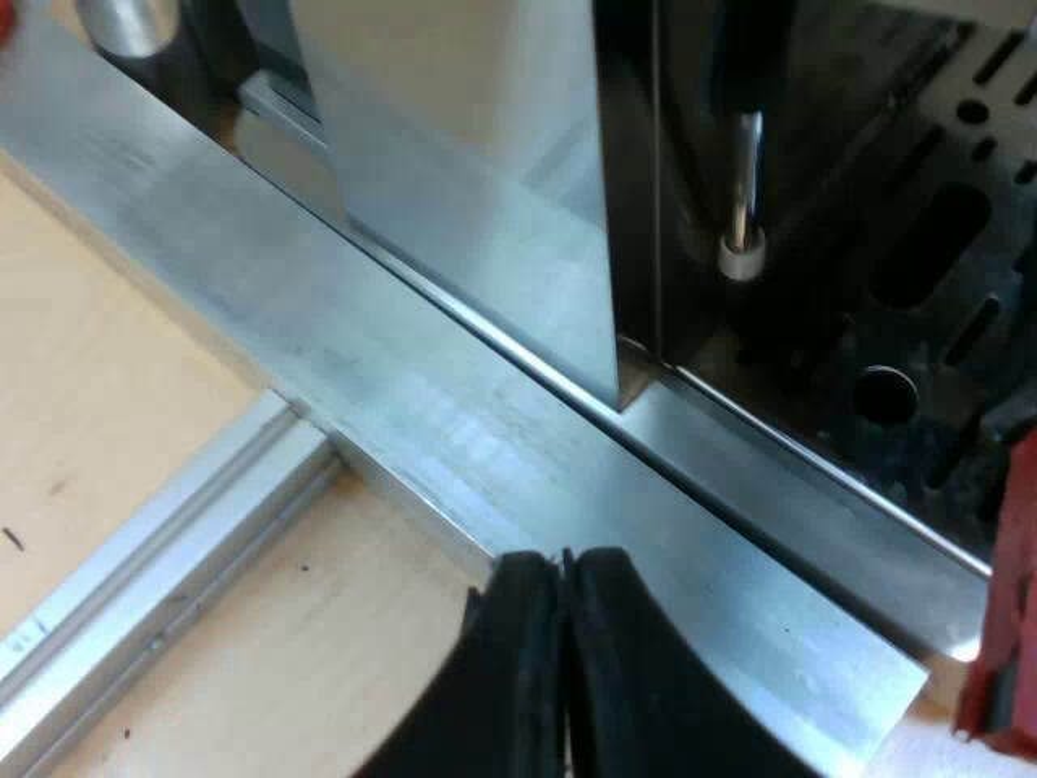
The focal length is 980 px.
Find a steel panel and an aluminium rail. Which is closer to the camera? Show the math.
Steel panel: pixel (488, 177), depth: about 24.5 cm
Aluminium rail: pixel (162, 561), depth: about 30.7 cm
Depths: 24.5 < 30.7
Closer to the camera: steel panel
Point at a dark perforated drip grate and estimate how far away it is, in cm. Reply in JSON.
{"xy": [924, 292], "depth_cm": 30.3}
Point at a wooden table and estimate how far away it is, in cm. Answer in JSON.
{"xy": [112, 373], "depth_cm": 36.5}
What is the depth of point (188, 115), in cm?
35.6
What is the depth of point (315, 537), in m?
0.337
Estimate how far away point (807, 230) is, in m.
0.313
